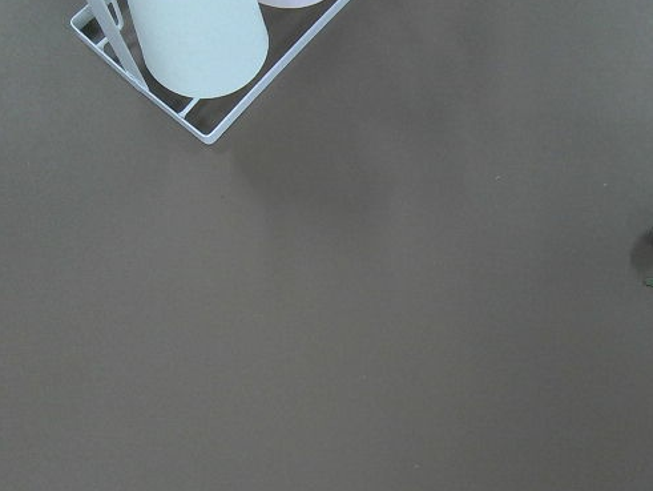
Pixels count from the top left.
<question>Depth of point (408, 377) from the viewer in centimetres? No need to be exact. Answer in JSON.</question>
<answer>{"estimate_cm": 42}</answer>
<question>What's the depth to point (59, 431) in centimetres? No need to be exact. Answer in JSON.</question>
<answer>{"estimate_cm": 41}</answer>
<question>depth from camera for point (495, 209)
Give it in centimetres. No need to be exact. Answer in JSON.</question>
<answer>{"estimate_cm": 45}</answer>
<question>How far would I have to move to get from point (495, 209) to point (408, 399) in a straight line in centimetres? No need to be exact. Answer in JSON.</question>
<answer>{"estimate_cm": 15}</answer>
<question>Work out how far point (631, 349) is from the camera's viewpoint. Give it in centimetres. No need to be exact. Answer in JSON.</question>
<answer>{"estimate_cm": 44}</answer>
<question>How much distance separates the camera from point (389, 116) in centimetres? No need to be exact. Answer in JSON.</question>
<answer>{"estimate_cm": 47}</answer>
